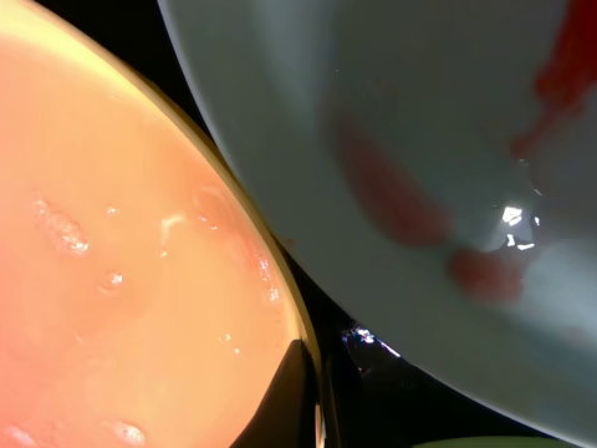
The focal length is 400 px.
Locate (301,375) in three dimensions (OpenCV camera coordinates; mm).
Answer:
(1, 28, 75)

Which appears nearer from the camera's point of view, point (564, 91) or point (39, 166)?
point (564, 91)

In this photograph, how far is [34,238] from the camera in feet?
0.374

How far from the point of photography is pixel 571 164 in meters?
0.079

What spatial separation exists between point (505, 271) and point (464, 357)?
2.3 centimetres

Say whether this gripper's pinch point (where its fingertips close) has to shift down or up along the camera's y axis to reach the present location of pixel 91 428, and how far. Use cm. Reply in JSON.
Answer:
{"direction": "down", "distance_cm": 3.3}

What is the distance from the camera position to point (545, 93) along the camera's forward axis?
75 millimetres

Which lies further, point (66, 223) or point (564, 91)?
point (66, 223)

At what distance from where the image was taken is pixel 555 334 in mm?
91

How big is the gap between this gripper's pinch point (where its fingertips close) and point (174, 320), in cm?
4.1

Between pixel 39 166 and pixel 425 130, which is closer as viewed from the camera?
pixel 425 130

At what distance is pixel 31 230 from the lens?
0.371 ft

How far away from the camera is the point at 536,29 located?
71mm

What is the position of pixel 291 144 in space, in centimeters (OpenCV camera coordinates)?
(-0.1, -1.7, 8.8)

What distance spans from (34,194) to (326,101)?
82 millimetres

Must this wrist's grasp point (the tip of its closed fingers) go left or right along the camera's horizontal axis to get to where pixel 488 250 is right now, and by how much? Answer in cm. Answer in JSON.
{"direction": "right", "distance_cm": 4.1}

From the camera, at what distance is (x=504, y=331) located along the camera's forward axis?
0.093 meters

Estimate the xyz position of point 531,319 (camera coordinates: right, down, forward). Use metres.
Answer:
(0.054, 0.022, 0.091)

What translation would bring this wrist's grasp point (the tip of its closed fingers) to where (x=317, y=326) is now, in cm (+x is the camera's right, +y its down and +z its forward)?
(0.3, -0.9, 0.5)

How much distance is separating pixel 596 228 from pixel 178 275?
3.87 inches

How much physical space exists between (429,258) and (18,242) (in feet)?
0.369

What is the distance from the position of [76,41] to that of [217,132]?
0.040 m

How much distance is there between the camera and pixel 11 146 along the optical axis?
0.345 ft

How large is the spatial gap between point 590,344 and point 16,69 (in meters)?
0.150

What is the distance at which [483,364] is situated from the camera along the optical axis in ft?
0.311
